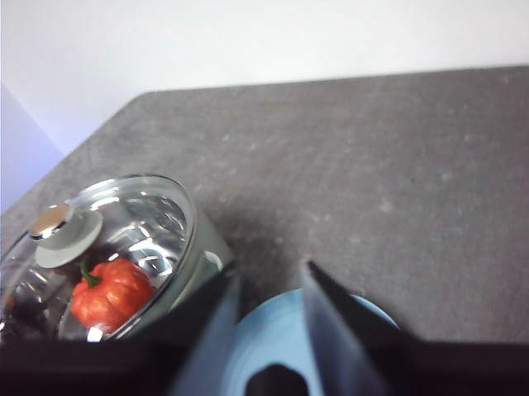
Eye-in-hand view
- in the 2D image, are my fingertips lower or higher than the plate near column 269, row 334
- Higher.
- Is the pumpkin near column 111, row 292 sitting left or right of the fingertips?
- Left.
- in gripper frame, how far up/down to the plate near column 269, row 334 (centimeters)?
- Down 21.0 centimeters.
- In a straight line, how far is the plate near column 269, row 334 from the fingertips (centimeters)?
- 29.3 centimeters.
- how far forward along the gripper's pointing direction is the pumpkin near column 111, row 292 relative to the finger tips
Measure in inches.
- 8.0 inches.
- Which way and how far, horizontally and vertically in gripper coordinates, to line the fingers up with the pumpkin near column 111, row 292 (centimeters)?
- Left 16.1 centimeters, down 15.5 centimeters.
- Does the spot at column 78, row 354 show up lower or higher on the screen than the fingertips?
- Lower.
